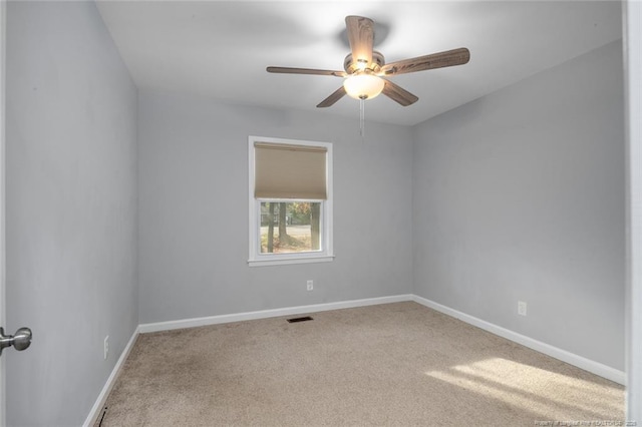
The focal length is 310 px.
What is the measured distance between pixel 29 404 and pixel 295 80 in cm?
285

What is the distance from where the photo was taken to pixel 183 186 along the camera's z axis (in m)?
3.42

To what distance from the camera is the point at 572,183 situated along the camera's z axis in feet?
8.48

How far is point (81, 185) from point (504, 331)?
3.71 meters

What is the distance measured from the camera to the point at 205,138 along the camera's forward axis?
350 centimetres

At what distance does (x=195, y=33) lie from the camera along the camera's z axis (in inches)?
88.2

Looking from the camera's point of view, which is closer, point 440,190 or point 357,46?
point 357,46

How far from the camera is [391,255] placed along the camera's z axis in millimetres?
4375

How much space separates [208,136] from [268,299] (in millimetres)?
2024

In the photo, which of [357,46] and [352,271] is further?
[352,271]

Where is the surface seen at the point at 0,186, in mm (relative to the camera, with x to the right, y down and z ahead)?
(-887, -74, 859)

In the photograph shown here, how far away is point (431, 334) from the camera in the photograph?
3225 mm

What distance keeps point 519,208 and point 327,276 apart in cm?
227

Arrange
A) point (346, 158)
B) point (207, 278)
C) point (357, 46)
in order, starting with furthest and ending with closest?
point (346, 158)
point (207, 278)
point (357, 46)

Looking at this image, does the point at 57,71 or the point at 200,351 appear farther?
the point at 200,351

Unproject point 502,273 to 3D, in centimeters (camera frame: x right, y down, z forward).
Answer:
(186, 61, 319)

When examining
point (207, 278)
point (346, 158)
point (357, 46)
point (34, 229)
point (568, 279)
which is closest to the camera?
point (34, 229)

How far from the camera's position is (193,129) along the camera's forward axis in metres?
3.45

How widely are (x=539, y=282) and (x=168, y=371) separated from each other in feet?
10.8

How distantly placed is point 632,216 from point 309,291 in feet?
12.2

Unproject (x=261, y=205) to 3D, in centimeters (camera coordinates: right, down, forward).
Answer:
(-73, -9, 381)

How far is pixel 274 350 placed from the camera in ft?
9.32

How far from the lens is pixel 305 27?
7.09 feet
